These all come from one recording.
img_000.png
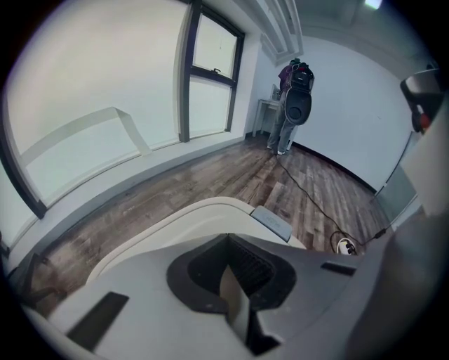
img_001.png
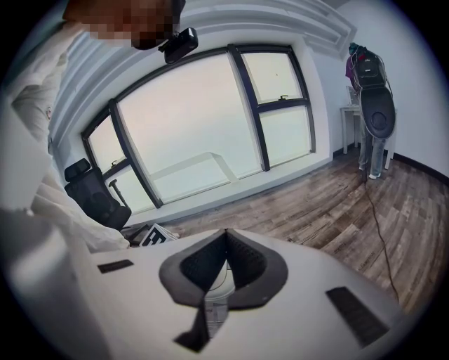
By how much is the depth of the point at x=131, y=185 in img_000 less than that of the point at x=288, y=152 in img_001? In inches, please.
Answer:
31.0 inches
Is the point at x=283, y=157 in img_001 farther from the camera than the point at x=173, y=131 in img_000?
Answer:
yes
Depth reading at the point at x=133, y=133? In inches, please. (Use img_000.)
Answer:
28.6 inches
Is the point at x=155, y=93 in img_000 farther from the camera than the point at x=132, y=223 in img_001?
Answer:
no
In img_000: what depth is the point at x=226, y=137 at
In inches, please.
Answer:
59.1 inches
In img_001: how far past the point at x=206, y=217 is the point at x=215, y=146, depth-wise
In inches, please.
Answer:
8.8 inches
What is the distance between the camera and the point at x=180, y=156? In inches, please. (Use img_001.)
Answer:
51.0 inches
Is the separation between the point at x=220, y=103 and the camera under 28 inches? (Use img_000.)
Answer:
no
